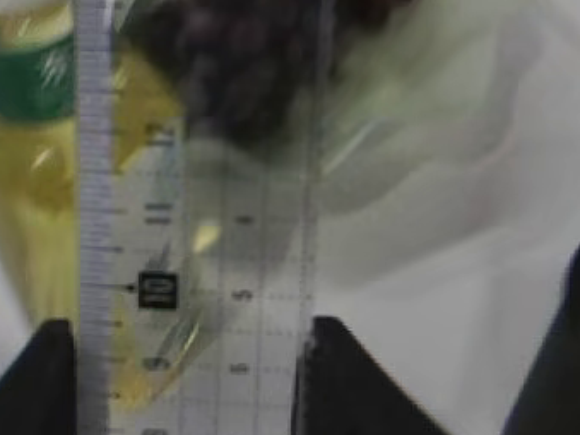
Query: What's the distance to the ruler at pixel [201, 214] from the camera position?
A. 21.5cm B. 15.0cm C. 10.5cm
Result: C
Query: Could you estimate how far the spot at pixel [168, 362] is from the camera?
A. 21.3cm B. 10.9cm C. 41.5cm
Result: B
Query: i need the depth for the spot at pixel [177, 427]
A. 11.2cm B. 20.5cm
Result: A
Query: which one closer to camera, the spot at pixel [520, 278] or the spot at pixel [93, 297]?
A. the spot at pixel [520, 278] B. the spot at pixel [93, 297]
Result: B
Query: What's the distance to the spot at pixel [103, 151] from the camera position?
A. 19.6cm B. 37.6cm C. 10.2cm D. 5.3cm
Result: C
